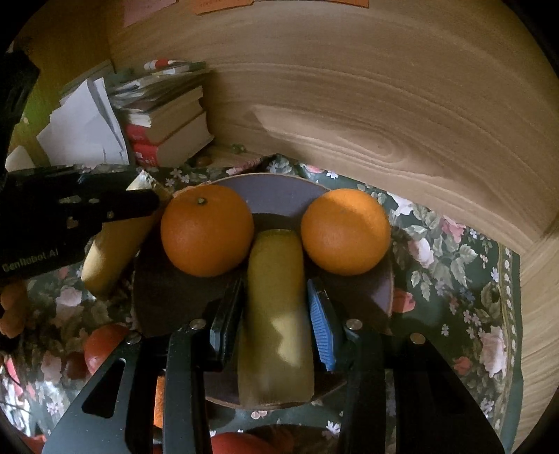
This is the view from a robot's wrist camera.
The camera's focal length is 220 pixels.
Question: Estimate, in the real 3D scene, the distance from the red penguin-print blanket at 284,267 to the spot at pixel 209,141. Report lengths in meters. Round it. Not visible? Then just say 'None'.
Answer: None

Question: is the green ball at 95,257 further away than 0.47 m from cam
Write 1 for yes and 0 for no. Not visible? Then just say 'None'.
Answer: None

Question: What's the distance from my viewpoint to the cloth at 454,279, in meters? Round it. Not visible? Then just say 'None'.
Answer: 0.16

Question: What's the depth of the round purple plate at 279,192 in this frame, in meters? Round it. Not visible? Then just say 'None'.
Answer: 0.20

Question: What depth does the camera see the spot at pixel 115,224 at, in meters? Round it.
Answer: 0.12

